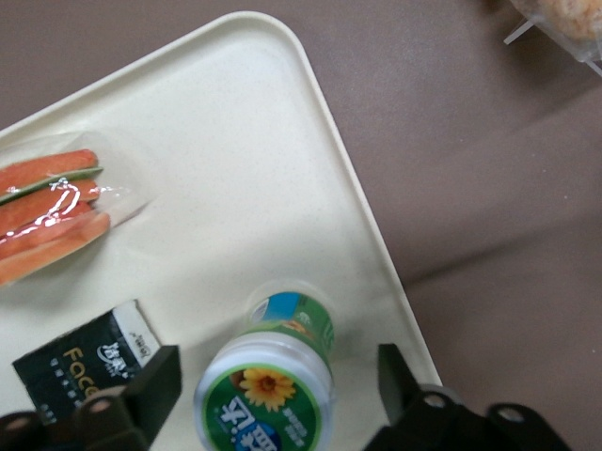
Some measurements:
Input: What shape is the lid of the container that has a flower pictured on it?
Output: Round, like a disc
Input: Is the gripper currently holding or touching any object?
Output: The gripper's jaws are open, and it does not appear to be gripping anything.
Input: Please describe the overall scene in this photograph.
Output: A cream-coloured tray with rounded corners rests on a brownish surface, holding a clear-wrapped orange item, a small dark packet with a white end, and a white and green container with a yellow flower on its lid. Two black gripper jaws extend into view from the bottom edge. Part of another item in clear packaging is visible in the upper right corner.
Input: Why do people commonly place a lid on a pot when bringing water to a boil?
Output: A lid traps heat and steam, which helps the water boil sooner.
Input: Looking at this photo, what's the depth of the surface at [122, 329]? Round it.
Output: approximately 8 inches
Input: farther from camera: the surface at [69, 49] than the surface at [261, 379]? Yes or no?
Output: yes
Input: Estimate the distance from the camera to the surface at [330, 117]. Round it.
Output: approximately 8 inches
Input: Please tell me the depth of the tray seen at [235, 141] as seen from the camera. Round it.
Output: approximately 8 inches
